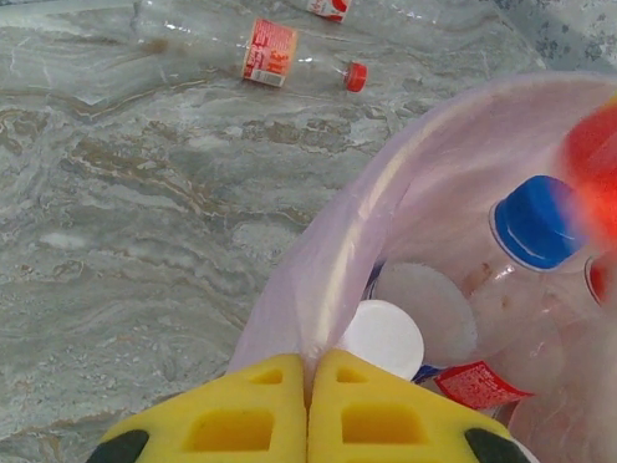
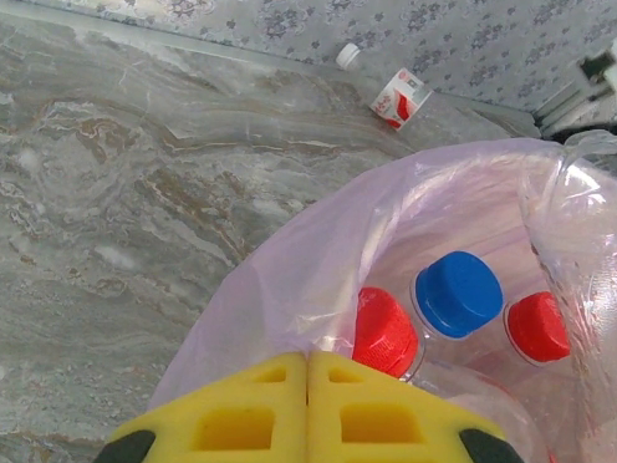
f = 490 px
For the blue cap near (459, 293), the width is 3.0 cm.
